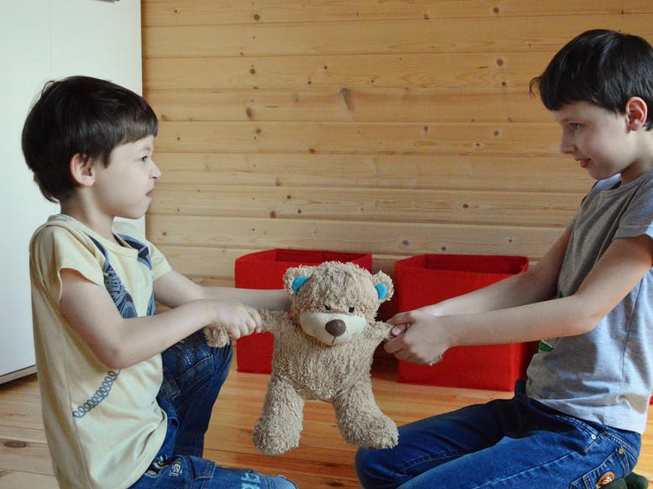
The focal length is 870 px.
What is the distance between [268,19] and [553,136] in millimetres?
937

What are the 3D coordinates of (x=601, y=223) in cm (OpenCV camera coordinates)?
(45, -3, 141)

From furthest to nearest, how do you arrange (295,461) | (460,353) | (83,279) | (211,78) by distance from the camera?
(211,78) > (460,353) > (295,461) > (83,279)

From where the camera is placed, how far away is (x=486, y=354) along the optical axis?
2287 mm

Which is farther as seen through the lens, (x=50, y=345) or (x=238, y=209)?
(x=238, y=209)

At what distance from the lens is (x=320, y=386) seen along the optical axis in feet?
4.56

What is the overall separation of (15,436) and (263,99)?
127 cm

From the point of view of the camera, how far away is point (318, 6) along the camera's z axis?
103 inches

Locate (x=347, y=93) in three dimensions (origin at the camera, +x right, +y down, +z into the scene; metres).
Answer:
(0.06, -0.46, 2.62)

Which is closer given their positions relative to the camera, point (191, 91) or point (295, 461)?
point (295, 461)

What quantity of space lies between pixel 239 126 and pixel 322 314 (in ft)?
5.02

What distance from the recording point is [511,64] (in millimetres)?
2463

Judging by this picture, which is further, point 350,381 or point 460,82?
point 460,82

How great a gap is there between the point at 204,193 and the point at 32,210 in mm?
640

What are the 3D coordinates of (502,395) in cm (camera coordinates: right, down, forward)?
(46, 39, 225)

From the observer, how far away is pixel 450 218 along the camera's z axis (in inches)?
101

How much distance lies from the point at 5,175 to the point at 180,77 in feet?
2.52

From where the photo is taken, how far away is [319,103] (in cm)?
265

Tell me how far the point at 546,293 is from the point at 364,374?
39 centimetres

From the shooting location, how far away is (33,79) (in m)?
2.29

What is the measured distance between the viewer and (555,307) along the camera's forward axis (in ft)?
4.31

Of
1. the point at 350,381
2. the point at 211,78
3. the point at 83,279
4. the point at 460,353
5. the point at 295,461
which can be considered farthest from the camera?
the point at 211,78

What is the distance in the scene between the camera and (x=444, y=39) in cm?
252
